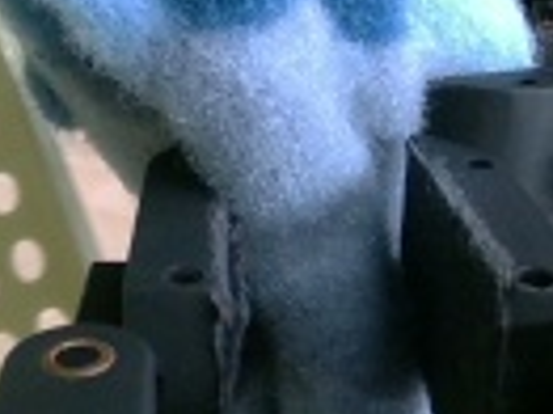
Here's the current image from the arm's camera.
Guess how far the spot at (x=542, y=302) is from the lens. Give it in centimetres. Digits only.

7.0

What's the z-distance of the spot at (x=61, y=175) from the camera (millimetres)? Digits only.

186

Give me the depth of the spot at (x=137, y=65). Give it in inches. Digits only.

3.5

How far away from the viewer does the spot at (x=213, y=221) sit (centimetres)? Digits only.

8.7

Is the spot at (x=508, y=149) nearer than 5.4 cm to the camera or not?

No

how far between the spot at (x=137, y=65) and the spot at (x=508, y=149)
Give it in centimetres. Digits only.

4.1

